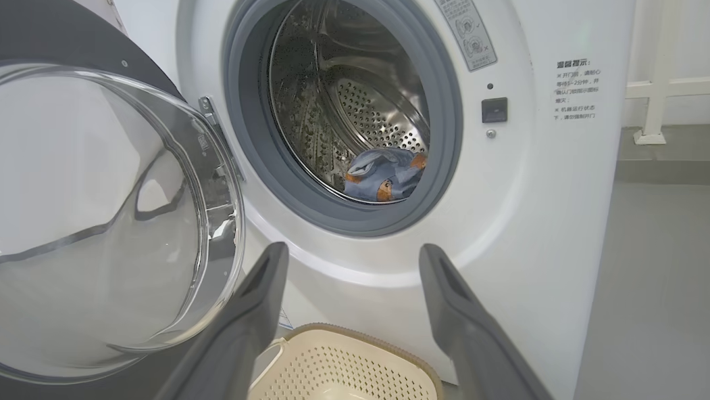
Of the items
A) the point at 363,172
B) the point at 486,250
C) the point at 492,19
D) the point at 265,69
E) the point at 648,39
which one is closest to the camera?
the point at 492,19

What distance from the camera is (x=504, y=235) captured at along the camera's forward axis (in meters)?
0.347

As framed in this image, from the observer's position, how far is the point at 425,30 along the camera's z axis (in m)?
0.294

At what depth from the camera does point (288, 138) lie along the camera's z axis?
544mm

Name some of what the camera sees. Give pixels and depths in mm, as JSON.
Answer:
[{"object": "white railing", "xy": [662, 84], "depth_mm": 811}, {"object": "clothes", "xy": [385, 176], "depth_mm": 527}]

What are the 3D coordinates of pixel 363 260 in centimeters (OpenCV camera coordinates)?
(1.2, 9.3, 50.0)

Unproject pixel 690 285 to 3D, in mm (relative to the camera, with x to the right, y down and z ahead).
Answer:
(613, 157, 591)

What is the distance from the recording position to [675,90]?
807 millimetres

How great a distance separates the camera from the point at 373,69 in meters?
0.655

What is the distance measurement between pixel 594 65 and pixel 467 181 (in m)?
0.151

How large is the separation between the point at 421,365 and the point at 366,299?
12.2 cm

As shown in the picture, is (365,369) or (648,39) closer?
(365,369)

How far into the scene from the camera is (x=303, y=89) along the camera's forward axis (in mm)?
676

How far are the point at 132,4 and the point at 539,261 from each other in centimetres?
60.5

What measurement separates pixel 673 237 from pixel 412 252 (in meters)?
0.652

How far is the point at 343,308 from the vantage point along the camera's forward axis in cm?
56.0

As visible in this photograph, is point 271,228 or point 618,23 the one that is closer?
point 618,23

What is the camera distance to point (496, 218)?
0.355m
